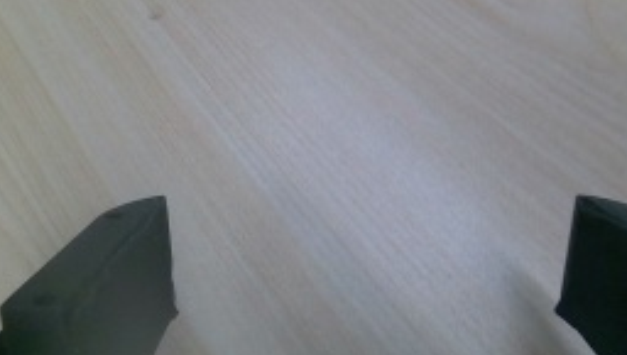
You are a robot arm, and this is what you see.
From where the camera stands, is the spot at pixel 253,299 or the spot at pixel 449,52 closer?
the spot at pixel 253,299
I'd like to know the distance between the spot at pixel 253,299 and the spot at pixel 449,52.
8.7 centimetres
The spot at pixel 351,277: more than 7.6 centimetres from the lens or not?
yep
